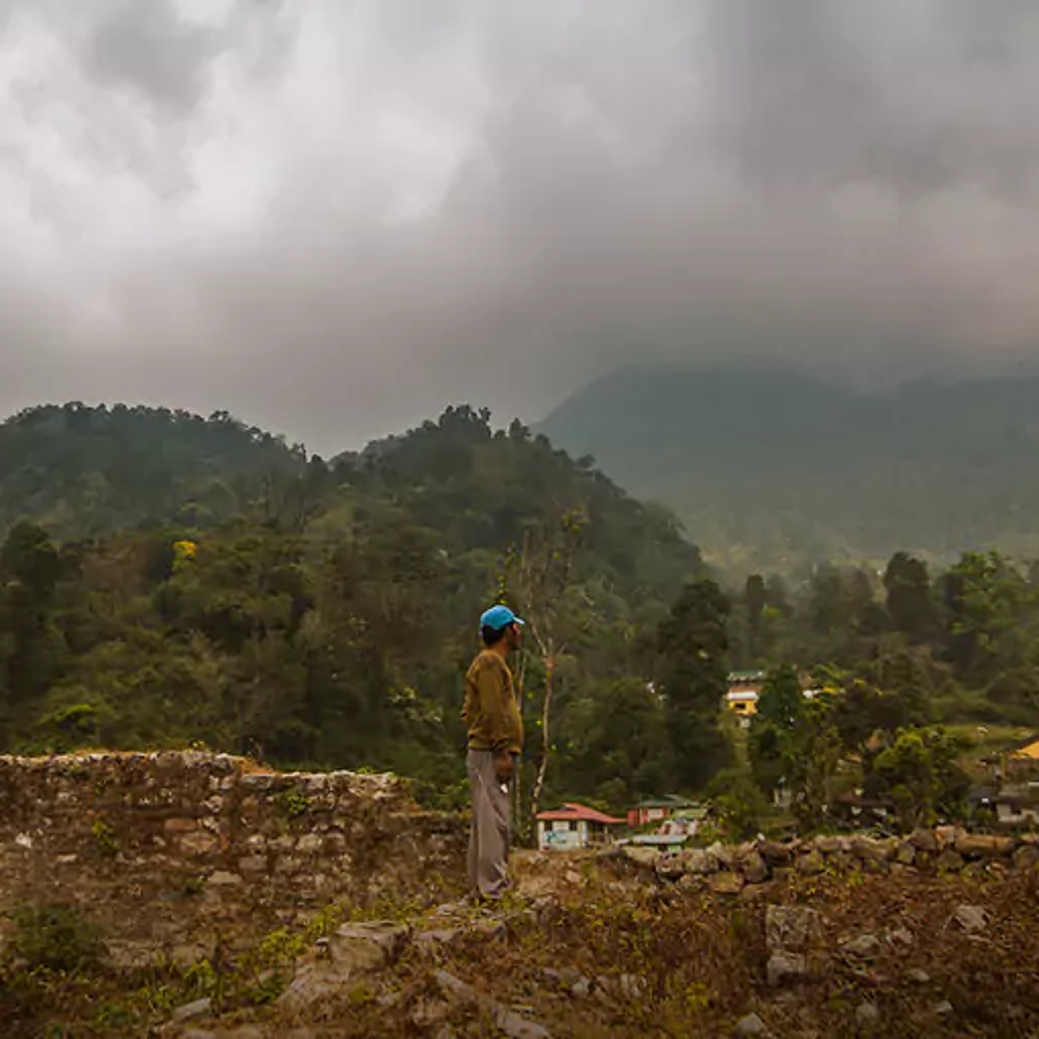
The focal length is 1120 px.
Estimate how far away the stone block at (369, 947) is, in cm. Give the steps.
Edges: (329, 940), (409, 935)
True size ≈ 35.8 cm
Size in the image = √((409 − 329)² + (940 − 935)²) = 80 px
Distance = focal length × true size ÷ size in the image = 1120 × 35.8 ÷ 80 = 501.2 cm
